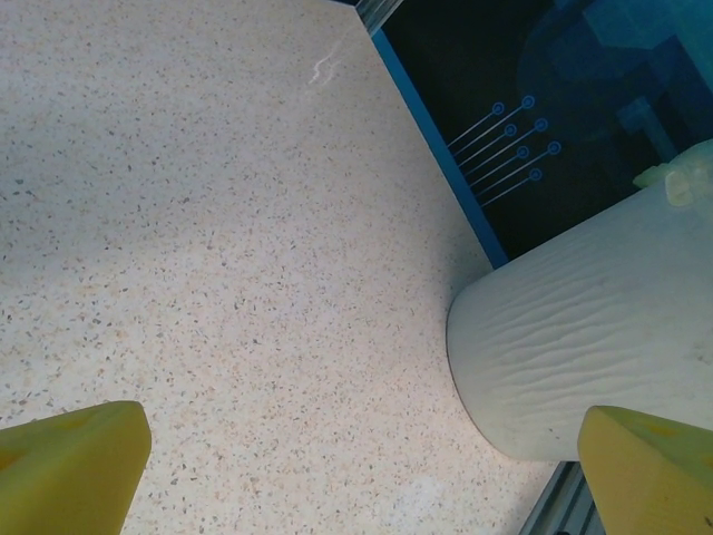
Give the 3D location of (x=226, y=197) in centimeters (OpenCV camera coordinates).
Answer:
(-11.4, -6.0, 38.0)

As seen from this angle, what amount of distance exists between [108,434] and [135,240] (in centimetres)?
26.5

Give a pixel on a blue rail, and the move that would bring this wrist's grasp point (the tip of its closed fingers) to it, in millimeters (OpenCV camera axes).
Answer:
[447, 165], offset (137, -189, 568)

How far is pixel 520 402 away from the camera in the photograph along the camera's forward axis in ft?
1.346

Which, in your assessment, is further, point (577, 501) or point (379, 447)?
point (577, 501)

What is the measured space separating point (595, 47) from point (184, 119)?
0.492 meters

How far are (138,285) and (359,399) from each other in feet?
0.666

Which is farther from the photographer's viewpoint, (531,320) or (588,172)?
(588,172)

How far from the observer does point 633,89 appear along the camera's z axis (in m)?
0.515

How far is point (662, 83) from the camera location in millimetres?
496

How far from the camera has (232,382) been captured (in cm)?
31.8

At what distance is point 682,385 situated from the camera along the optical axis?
30.8 cm

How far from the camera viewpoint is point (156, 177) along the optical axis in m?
0.345

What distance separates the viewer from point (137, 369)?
11.11 inches

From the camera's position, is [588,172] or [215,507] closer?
[215,507]

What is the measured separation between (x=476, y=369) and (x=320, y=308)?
0.177 meters

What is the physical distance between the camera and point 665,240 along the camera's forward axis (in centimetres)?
32.1

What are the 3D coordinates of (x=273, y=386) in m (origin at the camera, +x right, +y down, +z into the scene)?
(-0.065, 0.093, 0.337)
